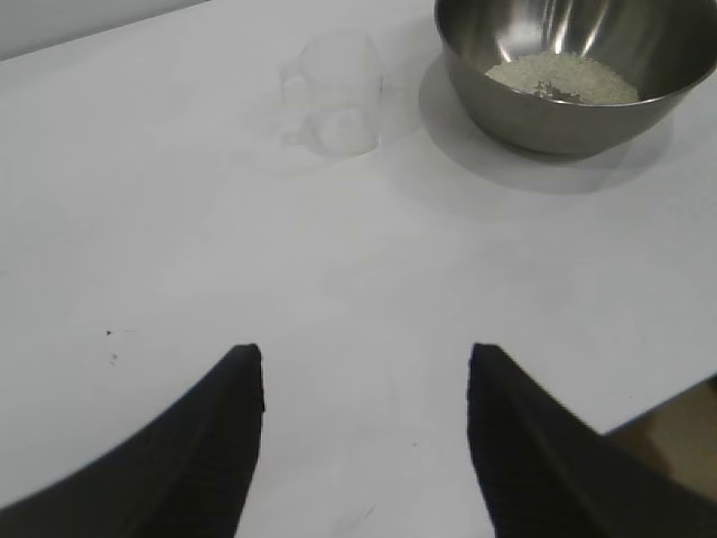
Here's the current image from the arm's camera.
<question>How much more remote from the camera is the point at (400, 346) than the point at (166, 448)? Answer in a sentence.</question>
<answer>From the camera, the point at (400, 346) is more distant than the point at (166, 448) by 29.8 centimeters.</answer>
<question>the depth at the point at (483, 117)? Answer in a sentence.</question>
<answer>The distance from the camera to the point at (483, 117) is 44.9 centimeters.</answer>
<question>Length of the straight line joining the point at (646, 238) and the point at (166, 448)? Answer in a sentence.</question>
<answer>As the crow flies, the point at (646, 238) to the point at (166, 448) is 41.3 centimeters.</answer>
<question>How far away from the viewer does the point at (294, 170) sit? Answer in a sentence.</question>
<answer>As far as I can tell, the point at (294, 170) is 47.1 centimeters from the camera.</answer>
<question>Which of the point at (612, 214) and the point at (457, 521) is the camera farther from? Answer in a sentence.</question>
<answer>Between the point at (612, 214) and the point at (457, 521), the greater distance from the camera belongs to the point at (612, 214).</answer>
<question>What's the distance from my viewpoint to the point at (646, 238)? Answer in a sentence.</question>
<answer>In camera coordinates, the point at (646, 238) has a depth of 42.1 centimeters.</answer>
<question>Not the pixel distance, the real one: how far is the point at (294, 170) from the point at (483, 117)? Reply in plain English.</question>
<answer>Straight-line distance, the point at (294, 170) to the point at (483, 117): 15.6 centimeters.</answer>
